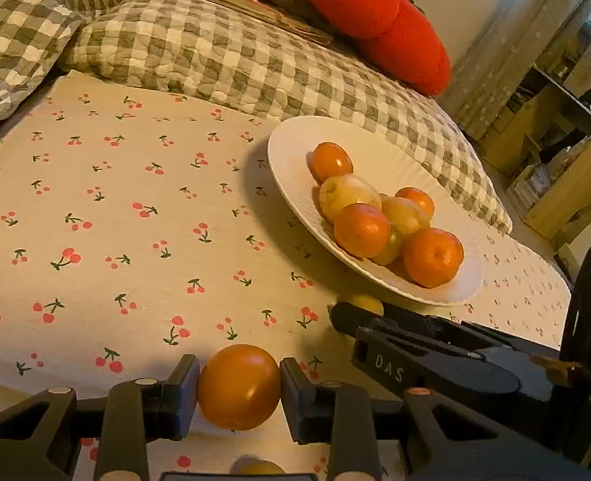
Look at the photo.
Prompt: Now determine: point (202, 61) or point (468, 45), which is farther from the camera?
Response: Point (468, 45) is further.

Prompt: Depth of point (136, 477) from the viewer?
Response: Its depth is about 55 mm.

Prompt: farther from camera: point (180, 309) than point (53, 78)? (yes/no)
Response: No.

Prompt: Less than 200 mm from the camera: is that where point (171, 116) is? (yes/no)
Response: No.

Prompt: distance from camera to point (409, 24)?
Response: 474 mm or so.

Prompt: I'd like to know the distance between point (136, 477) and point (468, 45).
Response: About 2685 mm apart.

